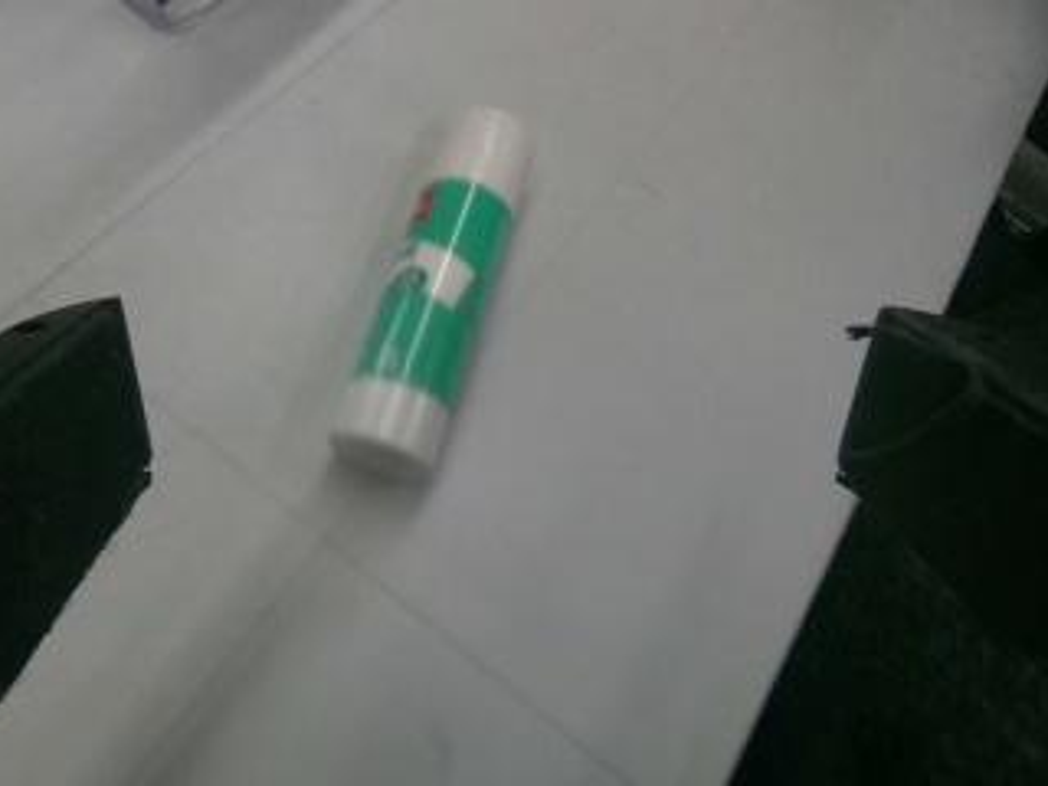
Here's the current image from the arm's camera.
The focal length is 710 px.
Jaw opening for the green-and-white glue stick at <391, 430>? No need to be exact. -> 0.02 m
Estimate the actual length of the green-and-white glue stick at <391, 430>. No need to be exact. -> 0.10 m
